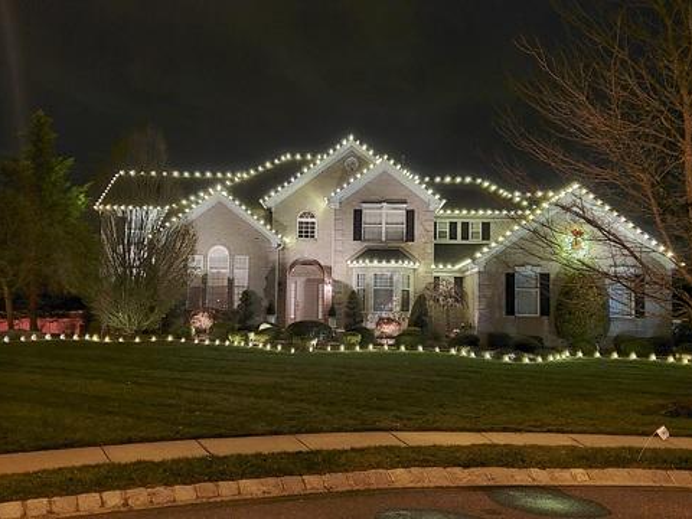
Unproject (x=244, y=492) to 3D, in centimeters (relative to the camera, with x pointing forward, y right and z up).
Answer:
(808, -101, -231)

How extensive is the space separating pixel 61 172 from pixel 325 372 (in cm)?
2974

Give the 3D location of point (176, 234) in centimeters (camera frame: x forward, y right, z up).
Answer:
(2571, -536, 80)

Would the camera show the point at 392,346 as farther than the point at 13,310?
No

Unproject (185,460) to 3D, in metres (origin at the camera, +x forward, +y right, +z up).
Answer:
(8.81, -1.74, -2.18)

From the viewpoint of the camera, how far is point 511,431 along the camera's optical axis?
37.4 ft

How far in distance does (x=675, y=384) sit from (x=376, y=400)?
761 centimetres

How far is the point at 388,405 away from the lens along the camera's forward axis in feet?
42.8

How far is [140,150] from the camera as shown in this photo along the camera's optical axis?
85.4ft

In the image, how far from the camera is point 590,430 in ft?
38.0

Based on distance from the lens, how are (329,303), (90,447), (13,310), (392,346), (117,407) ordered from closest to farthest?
(90,447)
(117,407)
(392,346)
(329,303)
(13,310)

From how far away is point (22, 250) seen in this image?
35113 millimetres

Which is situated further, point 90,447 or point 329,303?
point 329,303

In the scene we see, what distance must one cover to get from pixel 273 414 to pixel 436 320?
20399 millimetres

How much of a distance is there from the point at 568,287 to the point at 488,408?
16461 mm

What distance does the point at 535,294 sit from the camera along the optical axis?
98.9ft

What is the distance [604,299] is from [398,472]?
18.6m

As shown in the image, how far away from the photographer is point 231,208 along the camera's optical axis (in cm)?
3226

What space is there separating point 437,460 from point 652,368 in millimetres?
13850

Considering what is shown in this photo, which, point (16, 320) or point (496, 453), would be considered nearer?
point (496, 453)

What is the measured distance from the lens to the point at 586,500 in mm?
8334

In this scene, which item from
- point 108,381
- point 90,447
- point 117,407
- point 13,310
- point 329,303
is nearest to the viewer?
point 90,447

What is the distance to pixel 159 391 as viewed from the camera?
44.5ft
